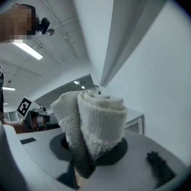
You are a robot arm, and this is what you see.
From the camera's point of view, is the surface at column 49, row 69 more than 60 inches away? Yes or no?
yes

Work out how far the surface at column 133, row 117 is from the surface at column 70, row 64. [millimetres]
roughly 3020 millimetres

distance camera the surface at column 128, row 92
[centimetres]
roughly 72.5 centimetres

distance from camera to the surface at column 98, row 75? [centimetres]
roughly 173.7 centimetres

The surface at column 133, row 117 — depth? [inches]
roughly 20.5 inches

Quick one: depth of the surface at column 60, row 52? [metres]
roughly 1.778 metres

